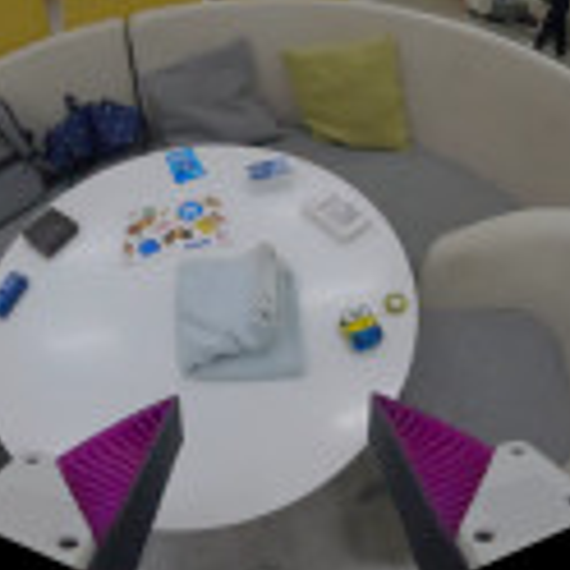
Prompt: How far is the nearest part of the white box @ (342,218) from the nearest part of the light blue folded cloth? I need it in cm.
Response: ~12.3 centimetres

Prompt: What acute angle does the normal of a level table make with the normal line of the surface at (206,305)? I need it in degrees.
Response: ~1 degree

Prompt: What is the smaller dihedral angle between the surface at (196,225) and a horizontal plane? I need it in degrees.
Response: ~1 degree

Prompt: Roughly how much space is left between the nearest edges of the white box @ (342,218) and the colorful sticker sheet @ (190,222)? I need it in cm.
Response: ~14.9 centimetres

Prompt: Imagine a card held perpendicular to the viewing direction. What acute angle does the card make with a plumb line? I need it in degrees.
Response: ~52 degrees

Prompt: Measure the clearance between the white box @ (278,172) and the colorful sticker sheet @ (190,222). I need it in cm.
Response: ~6.1 centimetres

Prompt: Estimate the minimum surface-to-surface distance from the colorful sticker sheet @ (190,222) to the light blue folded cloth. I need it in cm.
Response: ~4.8 centimetres

